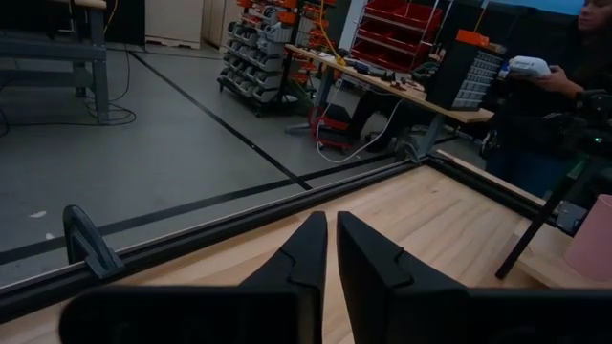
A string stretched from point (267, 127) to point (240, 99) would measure 0.79 meters.
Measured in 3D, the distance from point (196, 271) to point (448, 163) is 0.73 meters.
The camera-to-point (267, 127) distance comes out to 3.17 meters.
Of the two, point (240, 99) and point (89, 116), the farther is point (240, 99).
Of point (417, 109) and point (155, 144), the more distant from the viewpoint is point (417, 109).
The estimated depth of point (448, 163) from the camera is 0.84 meters.
